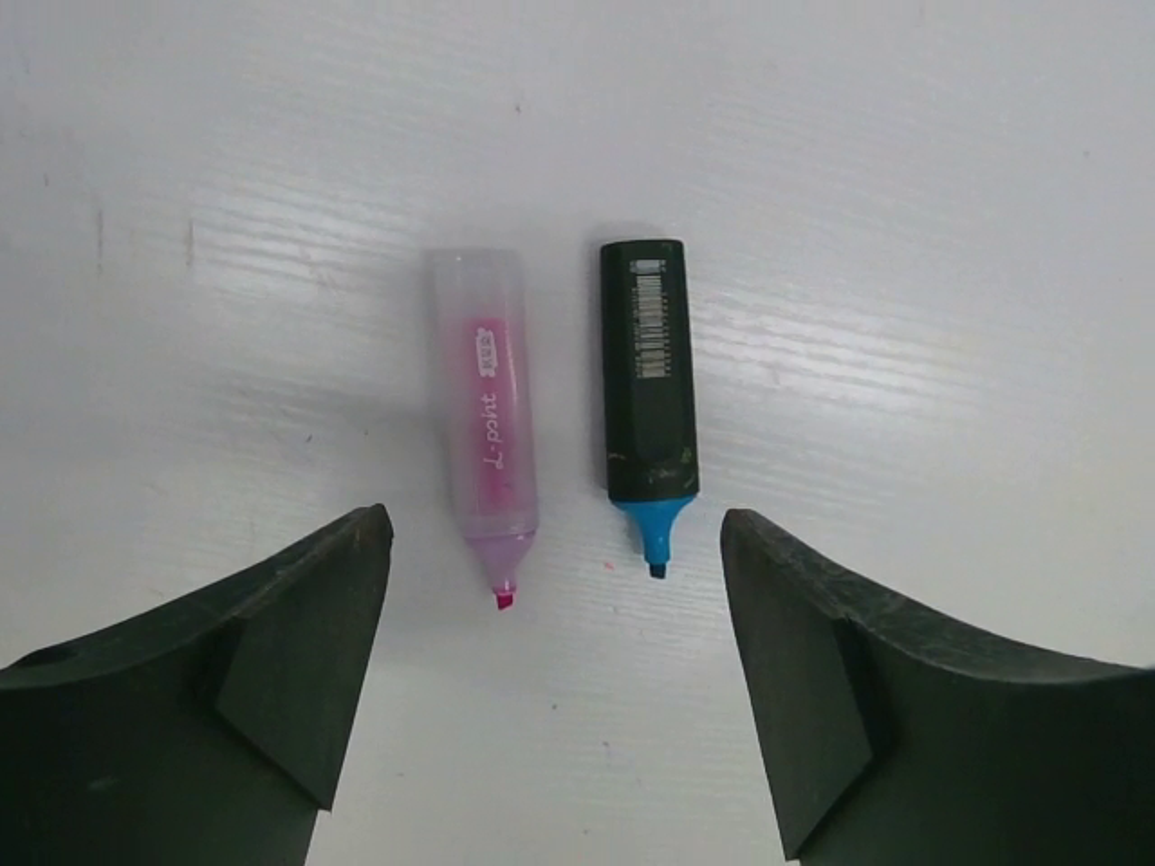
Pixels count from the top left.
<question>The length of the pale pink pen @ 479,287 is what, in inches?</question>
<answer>4.0</answer>
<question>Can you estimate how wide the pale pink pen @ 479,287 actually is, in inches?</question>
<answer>0.9</answer>
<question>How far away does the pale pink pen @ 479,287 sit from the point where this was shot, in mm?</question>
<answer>191</answer>
